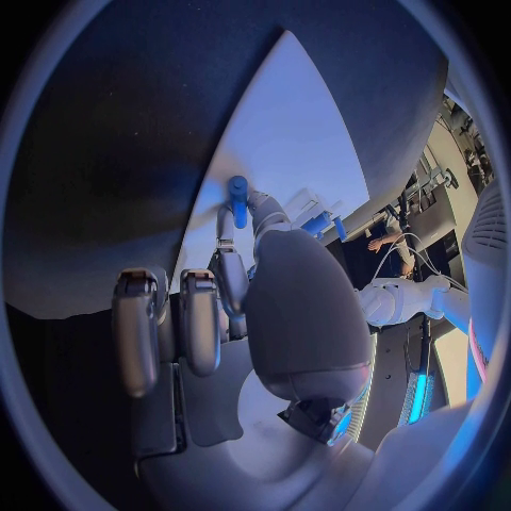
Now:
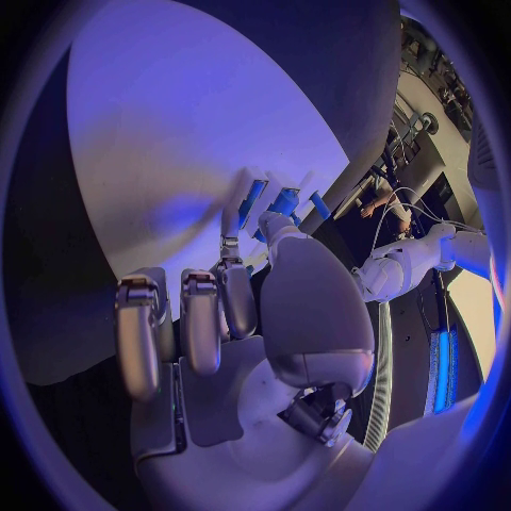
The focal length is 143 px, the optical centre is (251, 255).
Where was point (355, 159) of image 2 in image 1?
[376, 194]
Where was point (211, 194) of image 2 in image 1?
[280, 197]
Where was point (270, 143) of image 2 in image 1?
[325, 176]
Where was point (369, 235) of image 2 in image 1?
[373, 267]
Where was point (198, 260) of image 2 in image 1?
[244, 241]
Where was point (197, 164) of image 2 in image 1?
[284, 176]
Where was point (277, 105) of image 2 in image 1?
[338, 156]
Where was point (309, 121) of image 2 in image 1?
[351, 168]
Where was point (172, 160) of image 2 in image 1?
[274, 169]
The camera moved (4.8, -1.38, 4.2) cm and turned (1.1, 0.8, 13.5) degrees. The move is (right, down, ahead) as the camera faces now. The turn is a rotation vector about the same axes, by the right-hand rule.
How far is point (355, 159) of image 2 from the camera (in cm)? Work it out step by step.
Match in image 1: (376, 194)
Lens distortion: too large to triangulate
Depth ≈ 26.1 cm
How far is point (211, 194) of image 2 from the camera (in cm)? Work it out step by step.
Match in image 1: (280, 197)
Lens distortion: too large to triangulate
Depth ≈ 10.6 cm
